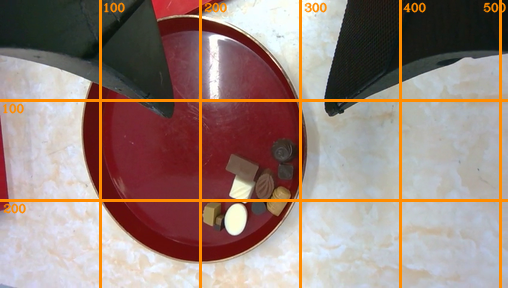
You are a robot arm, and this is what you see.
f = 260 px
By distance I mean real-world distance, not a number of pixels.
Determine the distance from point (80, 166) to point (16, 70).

roughly 18.7 centimetres

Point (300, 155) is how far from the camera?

The camera is 28.6 centimetres from point (300, 155).

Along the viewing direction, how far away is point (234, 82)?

The camera is 31.3 centimetres from point (234, 82).

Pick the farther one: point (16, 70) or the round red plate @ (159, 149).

Point (16, 70) is the more distant one.

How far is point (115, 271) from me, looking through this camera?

It's 40.3 centimetres away.

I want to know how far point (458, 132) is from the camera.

Looks like 26.0 centimetres.

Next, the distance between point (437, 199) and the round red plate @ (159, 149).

roughly 33.5 centimetres

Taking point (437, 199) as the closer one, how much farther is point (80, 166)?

About 12.3 centimetres further away.

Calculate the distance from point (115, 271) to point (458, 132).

Roughly 49.5 centimetres.

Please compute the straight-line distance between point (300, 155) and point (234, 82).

~11.8 centimetres

